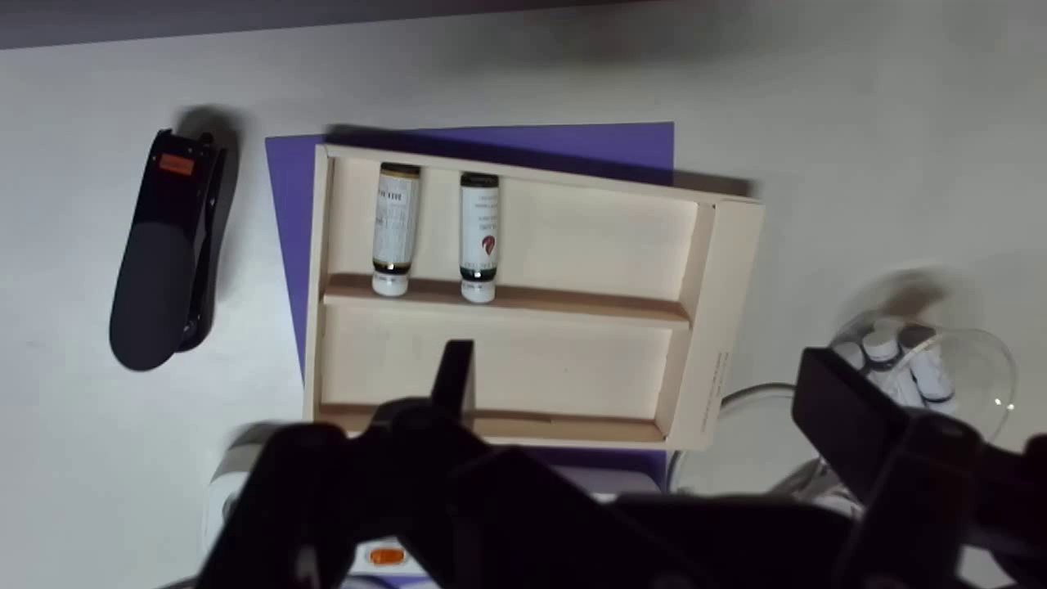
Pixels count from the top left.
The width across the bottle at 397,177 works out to 0.025 metres.
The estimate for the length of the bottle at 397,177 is 0.085 metres.
